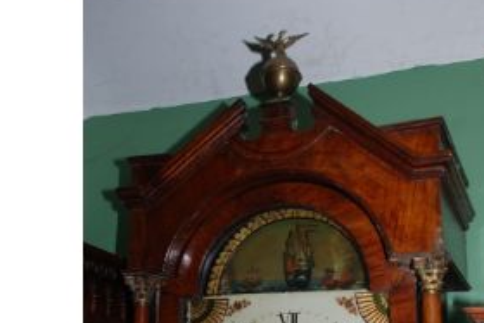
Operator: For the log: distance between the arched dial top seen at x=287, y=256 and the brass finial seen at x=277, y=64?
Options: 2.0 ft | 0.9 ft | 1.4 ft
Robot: 0.9 ft
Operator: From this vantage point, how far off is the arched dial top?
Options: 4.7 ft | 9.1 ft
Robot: 4.7 ft
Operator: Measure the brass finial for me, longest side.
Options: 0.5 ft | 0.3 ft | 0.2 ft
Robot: 0.3 ft
